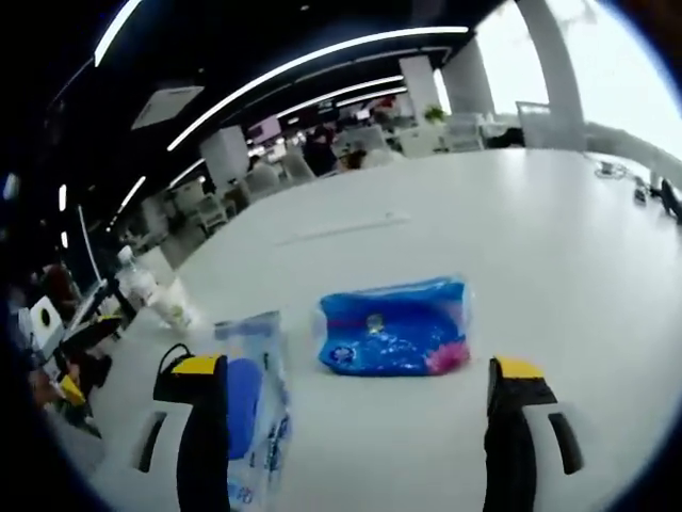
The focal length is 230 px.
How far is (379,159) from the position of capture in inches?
84.88

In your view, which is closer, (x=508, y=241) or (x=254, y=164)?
(x=508, y=241)

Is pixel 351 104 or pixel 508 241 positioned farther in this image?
pixel 351 104

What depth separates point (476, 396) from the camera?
128 mm

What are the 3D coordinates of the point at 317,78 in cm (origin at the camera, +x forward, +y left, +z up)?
(409.8, 86.9, 440.5)

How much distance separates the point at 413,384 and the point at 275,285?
255 millimetres

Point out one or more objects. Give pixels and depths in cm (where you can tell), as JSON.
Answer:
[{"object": "clear bag", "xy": [252, 396]}, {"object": "blue packet", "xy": [393, 325], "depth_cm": 19.4}, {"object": "thin strip", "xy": [346, 228], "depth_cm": 43.3}]

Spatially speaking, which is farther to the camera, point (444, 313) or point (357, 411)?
point (444, 313)

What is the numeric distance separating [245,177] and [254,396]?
2.984 metres

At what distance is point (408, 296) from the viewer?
0.639 ft

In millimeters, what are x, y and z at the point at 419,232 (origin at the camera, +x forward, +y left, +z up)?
(346, -105, 46)

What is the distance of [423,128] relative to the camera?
8.247 ft

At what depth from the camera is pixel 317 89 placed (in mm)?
4337

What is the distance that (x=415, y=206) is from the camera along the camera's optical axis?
1.431ft

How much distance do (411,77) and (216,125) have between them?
4.957 metres

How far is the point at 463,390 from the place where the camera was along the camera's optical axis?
136mm

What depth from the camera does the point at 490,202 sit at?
0.368m

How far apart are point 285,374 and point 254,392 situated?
3.7 centimetres
